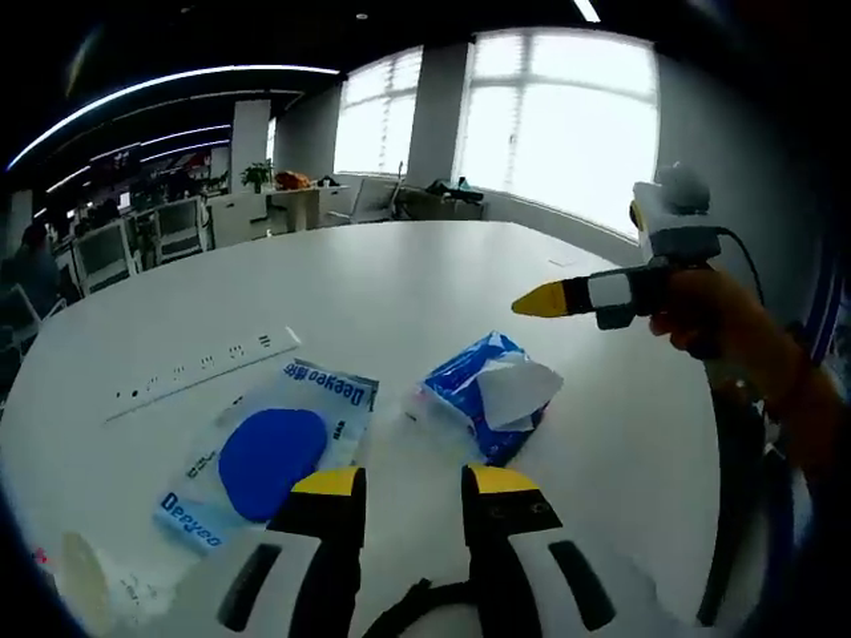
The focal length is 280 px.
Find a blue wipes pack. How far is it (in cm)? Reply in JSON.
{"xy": [297, 425], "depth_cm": 21.4}
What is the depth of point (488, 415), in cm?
21.7
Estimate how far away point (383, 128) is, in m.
3.091
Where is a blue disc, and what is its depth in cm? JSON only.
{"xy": [275, 445], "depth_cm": 19.2}
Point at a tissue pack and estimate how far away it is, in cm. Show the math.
Location: (492, 382)
Edges: (465, 420), (535, 362)
Apparent span = sqrt((535 - 465)^2 + (420 - 362)^2) = 91 px
Actual span ≈ 7.0 cm
Distance from the camera = focal length * actual span / apparent span = 280 * 7.0 / 91 = 21.5 cm
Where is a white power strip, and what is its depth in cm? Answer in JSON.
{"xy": [241, 352], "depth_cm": 30.1}
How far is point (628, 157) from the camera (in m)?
1.304
